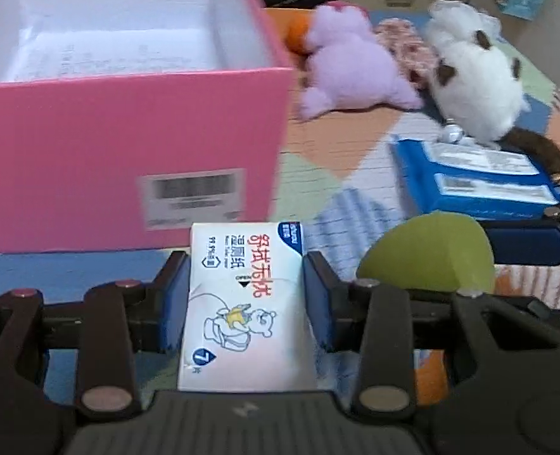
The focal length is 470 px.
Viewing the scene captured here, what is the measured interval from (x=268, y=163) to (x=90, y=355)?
0.165 m

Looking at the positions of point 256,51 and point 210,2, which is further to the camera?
point 210,2

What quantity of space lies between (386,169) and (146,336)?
0.833 feet

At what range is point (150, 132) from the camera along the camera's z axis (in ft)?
0.652

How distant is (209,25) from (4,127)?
0.314 metres

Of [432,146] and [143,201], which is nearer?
[143,201]

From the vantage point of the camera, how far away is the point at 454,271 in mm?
158

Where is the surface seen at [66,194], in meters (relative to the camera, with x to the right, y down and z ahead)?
(-0.105, -0.014, 0.216)

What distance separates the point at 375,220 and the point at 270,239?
13.9cm

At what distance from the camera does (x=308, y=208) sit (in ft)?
0.974

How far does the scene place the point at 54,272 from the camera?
239 millimetres

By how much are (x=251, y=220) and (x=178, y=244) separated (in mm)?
43

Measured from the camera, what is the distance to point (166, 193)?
229 millimetres

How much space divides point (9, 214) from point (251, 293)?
0.147m

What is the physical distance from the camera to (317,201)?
0.303 meters

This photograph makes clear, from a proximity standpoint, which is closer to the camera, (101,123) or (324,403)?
(324,403)

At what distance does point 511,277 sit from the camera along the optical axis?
277 mm

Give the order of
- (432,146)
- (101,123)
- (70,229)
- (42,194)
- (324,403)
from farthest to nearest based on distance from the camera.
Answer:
1. (432,146)
2. (70,229)
3. (42,194)
4. (101,123)
5. (324,403)

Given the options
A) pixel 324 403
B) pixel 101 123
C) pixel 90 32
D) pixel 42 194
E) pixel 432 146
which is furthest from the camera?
pixel 90 32

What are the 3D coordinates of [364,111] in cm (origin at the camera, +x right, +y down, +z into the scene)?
(7.1, -9.5, 38.0)

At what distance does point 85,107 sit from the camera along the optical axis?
182 millimetres

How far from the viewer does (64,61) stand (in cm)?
38.6

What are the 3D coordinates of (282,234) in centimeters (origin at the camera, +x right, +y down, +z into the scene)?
(0.1, 0.2, 17.4)
